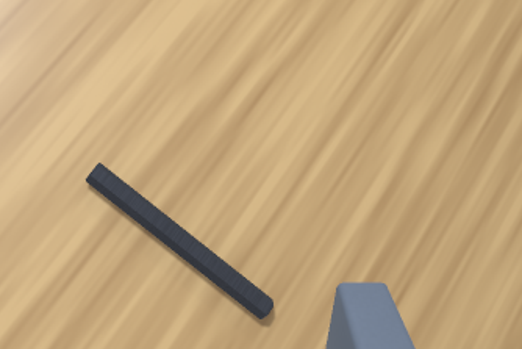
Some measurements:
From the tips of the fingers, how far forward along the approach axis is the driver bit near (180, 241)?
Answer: It's 5.9 centimeters.
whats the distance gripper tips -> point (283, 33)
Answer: I'd put it at 12.5 centimeters.
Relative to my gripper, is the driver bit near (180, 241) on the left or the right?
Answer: Right, no doubt.
